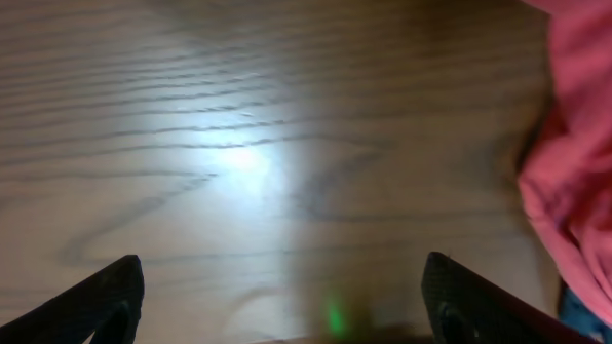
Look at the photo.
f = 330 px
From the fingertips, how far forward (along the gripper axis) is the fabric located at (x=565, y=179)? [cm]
8.2 cm
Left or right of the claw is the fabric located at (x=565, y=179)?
Right
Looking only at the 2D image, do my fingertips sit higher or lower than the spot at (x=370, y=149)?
Lower
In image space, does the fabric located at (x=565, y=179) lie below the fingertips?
No
